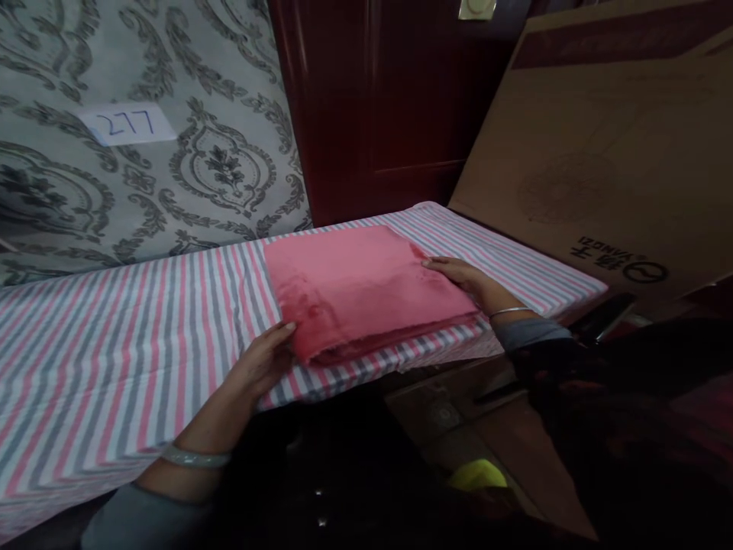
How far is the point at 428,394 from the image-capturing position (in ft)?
3.264

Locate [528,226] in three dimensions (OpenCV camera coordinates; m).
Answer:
(0.405, -0.161, 0.654)

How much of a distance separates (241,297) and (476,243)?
60.5cm

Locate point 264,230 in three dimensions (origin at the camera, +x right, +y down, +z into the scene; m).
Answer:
(-0.302, -0.171, 0.701)

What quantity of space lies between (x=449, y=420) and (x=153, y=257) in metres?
1.224

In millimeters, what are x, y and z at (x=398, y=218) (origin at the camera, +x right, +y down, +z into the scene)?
(98, -238, 791)

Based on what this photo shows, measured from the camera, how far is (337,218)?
762 mm

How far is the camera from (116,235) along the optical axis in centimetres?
55.3

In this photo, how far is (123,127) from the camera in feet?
1.348

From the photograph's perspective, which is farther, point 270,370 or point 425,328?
point 425,328

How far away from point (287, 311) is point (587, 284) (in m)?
0.617

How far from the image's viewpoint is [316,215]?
2.394 ft

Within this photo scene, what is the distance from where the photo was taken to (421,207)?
2.889 feet

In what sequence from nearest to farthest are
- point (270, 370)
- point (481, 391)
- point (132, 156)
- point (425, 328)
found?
1. point (270, 370)
2. point (425, 328)
3. point (132, 156)
4. point (481, 391)

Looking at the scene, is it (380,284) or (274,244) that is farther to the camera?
(274,244)

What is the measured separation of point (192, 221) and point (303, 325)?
20.46 inches

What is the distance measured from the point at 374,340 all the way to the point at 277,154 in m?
0.583

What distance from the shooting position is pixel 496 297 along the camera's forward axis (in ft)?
1.270

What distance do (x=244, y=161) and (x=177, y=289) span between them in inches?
15.99

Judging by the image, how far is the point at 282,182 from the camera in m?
0.620

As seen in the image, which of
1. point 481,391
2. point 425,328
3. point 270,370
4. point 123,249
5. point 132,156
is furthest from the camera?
point 481,391

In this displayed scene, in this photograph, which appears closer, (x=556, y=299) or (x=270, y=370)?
(x=270, y=370)

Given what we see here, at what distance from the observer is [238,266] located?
566 mm
